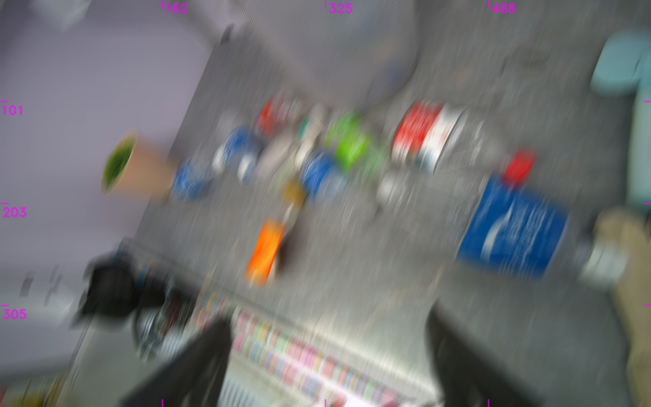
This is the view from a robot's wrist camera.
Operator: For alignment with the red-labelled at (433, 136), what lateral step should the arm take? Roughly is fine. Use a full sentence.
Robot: With respect to the gripper tips, the lateral displacement of the red-labelled at (433, 136) is 13 cm right.
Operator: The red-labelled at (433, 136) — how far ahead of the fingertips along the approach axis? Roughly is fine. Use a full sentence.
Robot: Counting only the direction the gripper points, the red-labelled at (433, 136) is ahead of the jaw tips by 22 cm.
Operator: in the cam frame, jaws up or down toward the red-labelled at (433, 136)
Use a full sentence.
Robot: Going by the hand-eye camera, the hand must shift toward the red-labelled at (433, 136) up.
